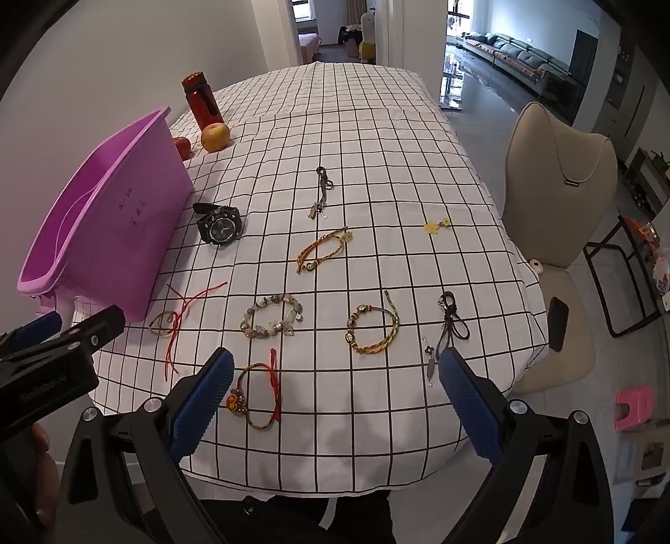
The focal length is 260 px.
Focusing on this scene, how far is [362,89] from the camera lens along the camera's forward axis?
0.59 m

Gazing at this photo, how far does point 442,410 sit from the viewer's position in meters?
0.23

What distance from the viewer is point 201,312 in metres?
0.31

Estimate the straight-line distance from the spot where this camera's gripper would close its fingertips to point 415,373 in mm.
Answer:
162

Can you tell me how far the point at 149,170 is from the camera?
28.7 cm

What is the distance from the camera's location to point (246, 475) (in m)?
0.21

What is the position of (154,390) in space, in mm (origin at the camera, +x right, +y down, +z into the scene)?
(-247, 143, 263)

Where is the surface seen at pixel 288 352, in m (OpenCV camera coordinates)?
(-0.053, 0.075, 0.278)

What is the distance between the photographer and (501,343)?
25.6 centimetres

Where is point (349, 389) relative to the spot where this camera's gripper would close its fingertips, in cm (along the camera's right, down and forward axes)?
(1.3, 7.3, 12.5)

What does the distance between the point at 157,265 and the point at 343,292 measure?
30.1 centimetres

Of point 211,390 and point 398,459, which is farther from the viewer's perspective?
point 398,459

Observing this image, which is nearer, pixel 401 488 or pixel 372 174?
pixel 401 488

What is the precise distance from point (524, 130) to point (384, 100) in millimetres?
367

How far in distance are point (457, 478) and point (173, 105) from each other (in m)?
1.84

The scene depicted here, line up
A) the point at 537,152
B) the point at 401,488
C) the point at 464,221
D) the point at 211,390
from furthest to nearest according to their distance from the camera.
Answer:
the point at 537,152 > the point at 464,221 > the point at 401,488 > the point at 211,390

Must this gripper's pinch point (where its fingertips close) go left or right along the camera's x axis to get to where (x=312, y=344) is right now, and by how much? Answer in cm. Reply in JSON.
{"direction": "left", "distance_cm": 2.8}

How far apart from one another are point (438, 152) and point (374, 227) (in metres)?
0.24

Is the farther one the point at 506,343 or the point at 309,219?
the point at 309,219

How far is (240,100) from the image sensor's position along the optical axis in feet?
2.17

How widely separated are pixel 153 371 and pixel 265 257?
230 mm

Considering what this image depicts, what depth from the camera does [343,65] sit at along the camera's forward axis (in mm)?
750

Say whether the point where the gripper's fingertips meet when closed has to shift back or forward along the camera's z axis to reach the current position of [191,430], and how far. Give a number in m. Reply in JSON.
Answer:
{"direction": "back", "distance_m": 0.064}

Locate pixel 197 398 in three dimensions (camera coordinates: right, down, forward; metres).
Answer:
(-0.048, 0.039, 0.074)

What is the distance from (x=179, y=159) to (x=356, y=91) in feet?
1.72

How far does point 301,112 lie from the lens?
20.54 inches

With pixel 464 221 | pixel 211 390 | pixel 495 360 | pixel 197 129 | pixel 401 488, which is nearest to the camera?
pixel 211 390
